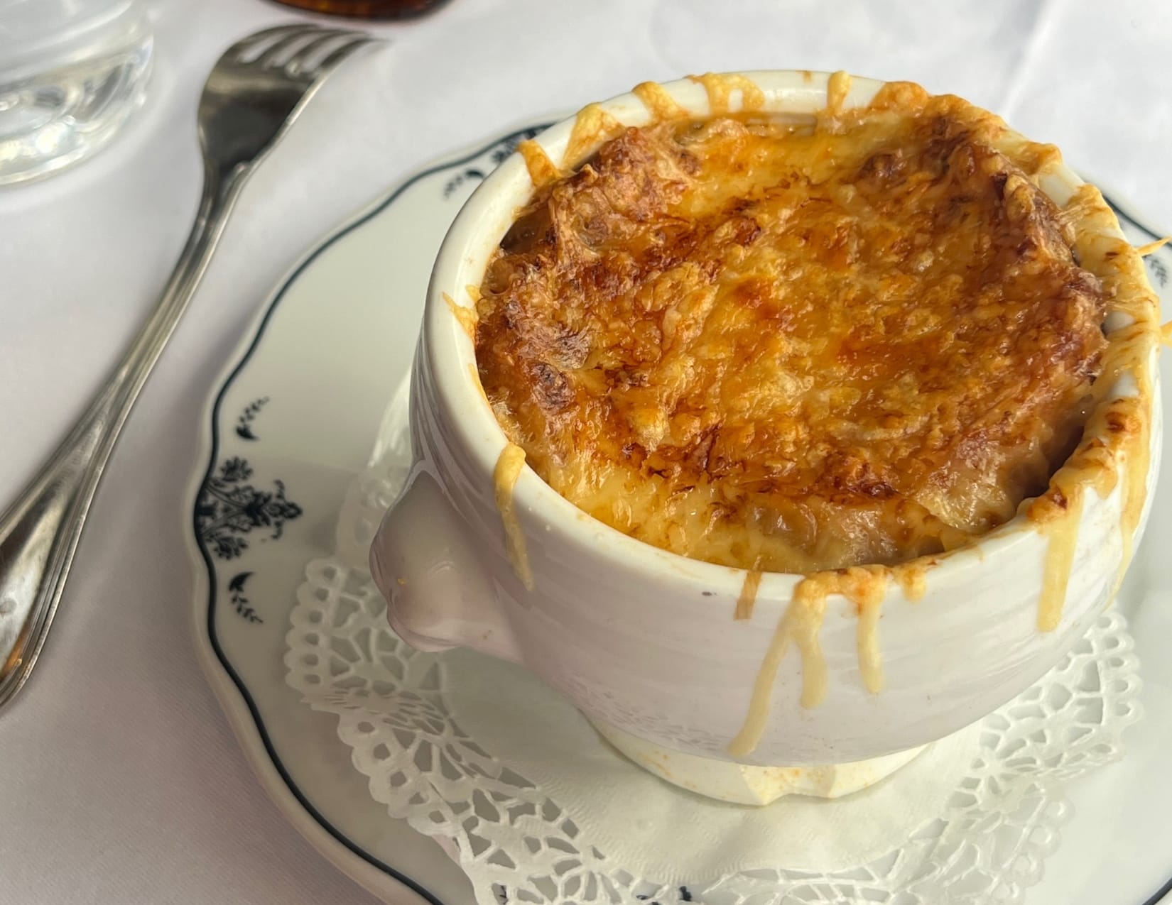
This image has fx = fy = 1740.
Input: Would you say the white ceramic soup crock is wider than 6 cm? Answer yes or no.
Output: Yes
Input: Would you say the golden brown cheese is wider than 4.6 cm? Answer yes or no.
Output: Yes
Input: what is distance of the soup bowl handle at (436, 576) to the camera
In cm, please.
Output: 27.2 cm
